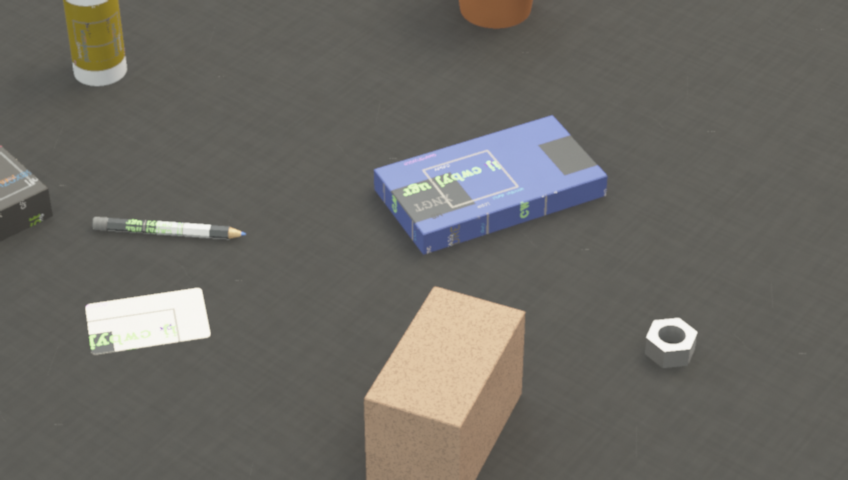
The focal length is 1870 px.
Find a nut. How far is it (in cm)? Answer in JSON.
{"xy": [669, 351], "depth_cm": 132.4}
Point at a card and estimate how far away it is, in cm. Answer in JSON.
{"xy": [147, 321], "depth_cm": 137.1}
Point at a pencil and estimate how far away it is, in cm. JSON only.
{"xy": [165, 228], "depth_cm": 144.1}
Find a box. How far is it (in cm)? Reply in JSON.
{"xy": [445, 390], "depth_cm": 120.6}
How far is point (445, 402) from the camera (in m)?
1.198
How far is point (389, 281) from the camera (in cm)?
140.6
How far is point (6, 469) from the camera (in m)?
1.262
